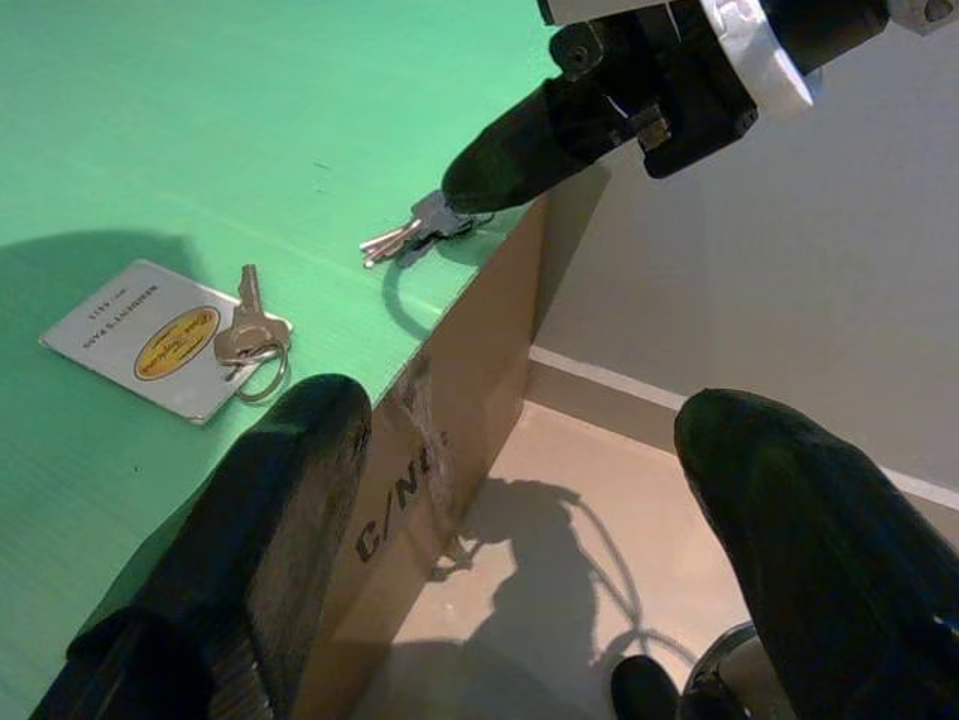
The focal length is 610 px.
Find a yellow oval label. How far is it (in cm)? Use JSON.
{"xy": [182, 341], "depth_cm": 22.4}
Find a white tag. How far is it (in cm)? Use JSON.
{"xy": [144, 330], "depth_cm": 22.6}
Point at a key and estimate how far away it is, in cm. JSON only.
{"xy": [244, 344], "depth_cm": 22.3}
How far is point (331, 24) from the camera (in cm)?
36.5
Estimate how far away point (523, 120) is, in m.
0.189
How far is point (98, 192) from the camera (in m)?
0.272
